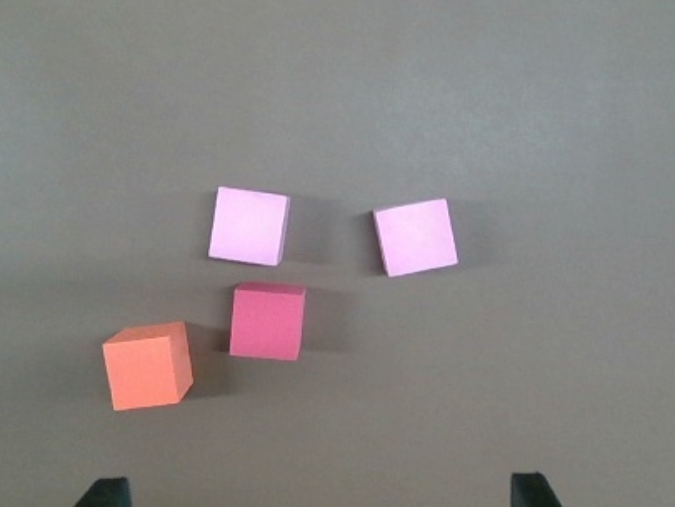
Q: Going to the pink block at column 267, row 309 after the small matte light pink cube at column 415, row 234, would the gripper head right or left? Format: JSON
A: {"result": "left"}
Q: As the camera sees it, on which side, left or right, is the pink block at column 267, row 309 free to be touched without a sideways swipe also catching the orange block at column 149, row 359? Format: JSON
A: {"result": "right"}
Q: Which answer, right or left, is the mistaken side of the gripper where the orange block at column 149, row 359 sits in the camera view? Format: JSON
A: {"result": "right"}
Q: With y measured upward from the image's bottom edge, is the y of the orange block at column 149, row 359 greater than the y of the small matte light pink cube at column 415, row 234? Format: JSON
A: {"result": "no"}
